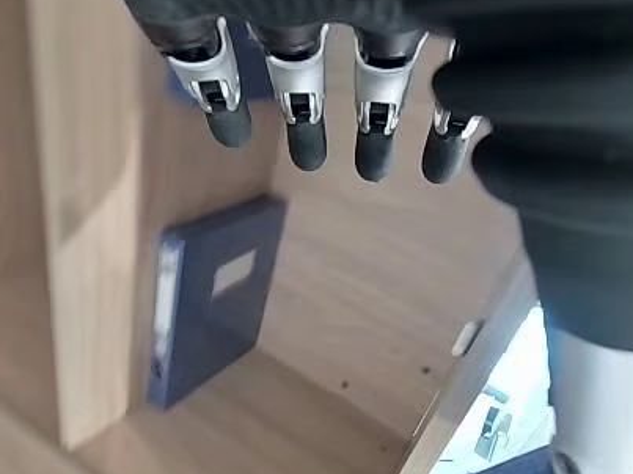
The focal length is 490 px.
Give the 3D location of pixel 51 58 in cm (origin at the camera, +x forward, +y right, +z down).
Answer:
(41.9, -20.9, -13.9)

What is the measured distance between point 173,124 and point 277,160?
0.651ft

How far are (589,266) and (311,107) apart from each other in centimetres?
13.0

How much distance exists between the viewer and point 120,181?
0.517 meters

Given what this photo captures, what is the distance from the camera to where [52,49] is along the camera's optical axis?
1.369 feet

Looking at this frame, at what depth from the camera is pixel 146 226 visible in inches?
22.32

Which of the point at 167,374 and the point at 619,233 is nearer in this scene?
the point at 619,233

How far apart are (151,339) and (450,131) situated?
551mm

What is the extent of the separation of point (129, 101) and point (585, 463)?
49.7 centimetres

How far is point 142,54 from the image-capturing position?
0.485m

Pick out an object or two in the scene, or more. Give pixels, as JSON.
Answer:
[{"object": "dark blue binder", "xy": [208, 298]}]

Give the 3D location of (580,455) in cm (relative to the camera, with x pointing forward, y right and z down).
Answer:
(8.2, 4.7, 3.9)

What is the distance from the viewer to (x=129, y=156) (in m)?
0.516

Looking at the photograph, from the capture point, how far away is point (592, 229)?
0.061 meters

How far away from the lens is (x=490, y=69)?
0.061 meters

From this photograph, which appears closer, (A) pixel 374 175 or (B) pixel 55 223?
(A) pixel 374 175

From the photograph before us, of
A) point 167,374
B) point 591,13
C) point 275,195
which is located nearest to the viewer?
point 591,13

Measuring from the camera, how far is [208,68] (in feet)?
0.500
